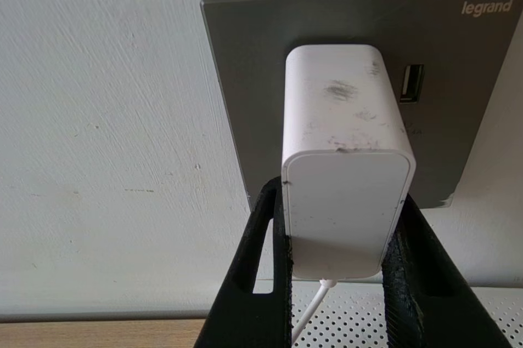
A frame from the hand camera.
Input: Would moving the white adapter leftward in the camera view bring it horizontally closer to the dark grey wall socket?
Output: no
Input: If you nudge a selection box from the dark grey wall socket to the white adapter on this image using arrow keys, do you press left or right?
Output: left
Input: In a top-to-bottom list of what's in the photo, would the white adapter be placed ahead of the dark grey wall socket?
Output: no
